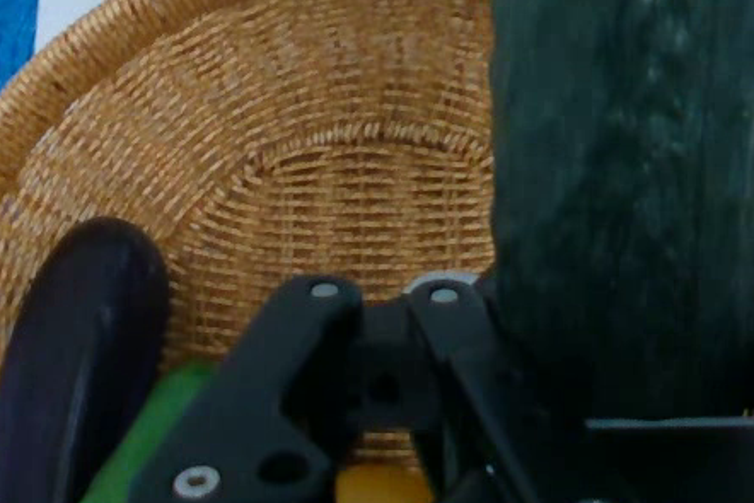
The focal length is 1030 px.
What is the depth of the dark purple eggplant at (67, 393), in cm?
32.9
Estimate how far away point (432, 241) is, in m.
0.349
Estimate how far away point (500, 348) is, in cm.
12.9
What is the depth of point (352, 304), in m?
0.149
